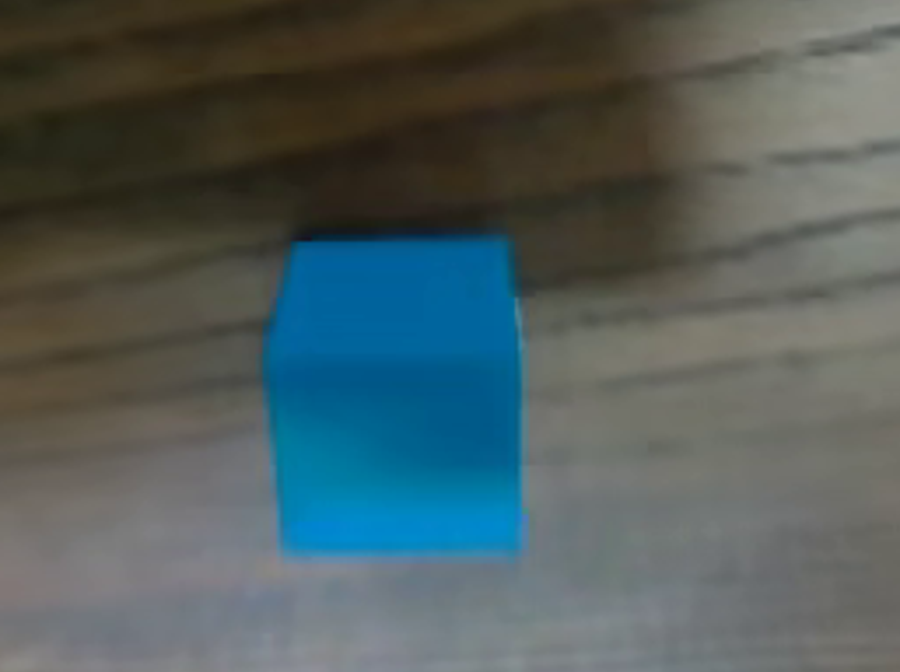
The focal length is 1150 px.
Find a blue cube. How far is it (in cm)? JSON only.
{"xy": [397, 362], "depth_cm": 11.5}
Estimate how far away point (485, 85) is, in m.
0.13
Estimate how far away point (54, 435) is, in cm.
14.8
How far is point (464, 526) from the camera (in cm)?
12.2
